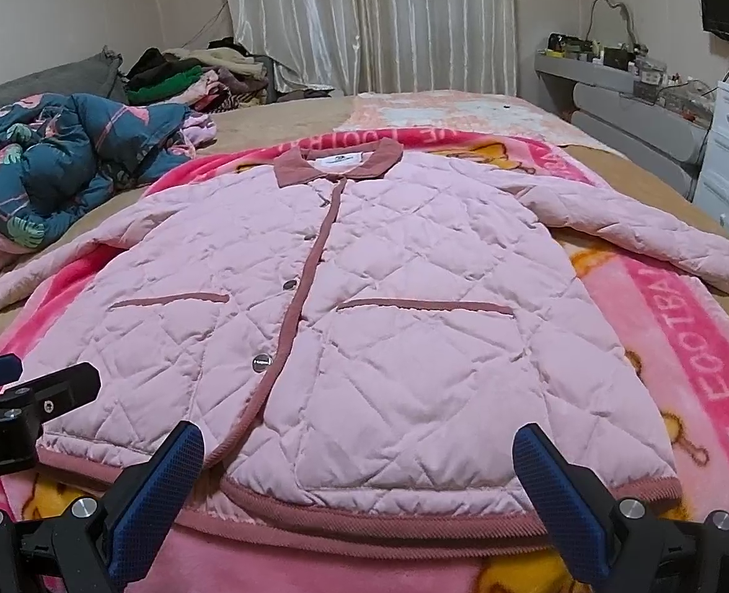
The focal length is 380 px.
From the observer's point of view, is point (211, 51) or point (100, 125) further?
point (211, 51)

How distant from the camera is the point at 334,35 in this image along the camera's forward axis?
7.563 ft

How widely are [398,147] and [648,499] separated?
0.645 m

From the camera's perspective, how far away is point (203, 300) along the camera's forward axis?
0.327 meters

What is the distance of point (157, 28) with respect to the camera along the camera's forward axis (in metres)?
2.176

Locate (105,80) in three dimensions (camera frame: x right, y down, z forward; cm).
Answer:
(-146.2, -126.4, 153.3)

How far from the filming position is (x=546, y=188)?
445mm

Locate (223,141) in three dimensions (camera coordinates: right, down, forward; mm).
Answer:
(-471, -530, 1148)

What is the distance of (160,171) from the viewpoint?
86.5 cm

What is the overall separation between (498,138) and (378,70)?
217.6cm

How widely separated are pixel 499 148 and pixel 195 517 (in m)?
0.791

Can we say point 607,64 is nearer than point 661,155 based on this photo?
No

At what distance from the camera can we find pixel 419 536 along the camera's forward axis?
16.8 cm

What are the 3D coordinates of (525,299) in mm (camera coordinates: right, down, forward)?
(136, 1, 301)

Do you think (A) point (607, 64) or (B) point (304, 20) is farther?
(B) point (304, 20)

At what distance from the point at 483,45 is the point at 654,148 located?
64.60 inches

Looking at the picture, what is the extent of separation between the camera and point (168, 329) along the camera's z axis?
294 millimetres

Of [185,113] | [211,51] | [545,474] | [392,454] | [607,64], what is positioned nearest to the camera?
[545,474]

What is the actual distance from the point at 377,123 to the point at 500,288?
0.900 metres

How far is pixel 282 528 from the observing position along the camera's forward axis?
183mm

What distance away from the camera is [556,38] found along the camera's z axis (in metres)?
2.164

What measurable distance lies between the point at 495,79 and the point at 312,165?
8.285 feet

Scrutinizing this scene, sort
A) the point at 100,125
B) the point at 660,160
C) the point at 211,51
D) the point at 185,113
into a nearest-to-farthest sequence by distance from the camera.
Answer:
the point at 100,125 → the point at 185,113 → the point at 660,160 → the point at 211,51
